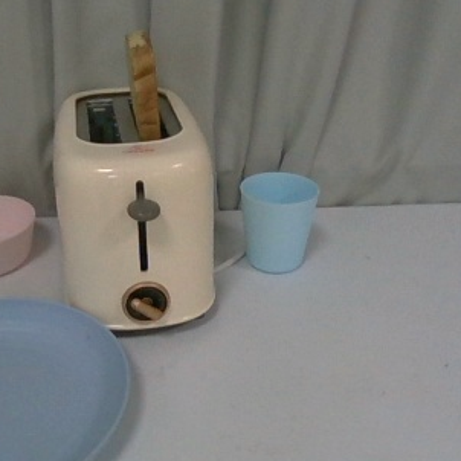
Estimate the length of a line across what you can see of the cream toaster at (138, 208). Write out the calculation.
Physical size ~ 12.5 cm
Edge pixels: (59, 210), (213, 208)
Apparent size = sqrt((213 - 59)**2 + (210 - 208)**2) = 154 px
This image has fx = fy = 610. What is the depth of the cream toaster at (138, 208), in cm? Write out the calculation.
Distance from the camera = focal length * physical size / apparent size = 610 * 12.5 / 154 = 49.5 cm
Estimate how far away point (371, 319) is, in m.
0.549
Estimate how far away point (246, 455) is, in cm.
41.9
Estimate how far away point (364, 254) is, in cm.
64.3
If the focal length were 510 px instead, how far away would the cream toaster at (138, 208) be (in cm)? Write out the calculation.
Distance from the camera = focal length * physical size / apparent size = 510 * 12.5 / 154 = 41.4 cm
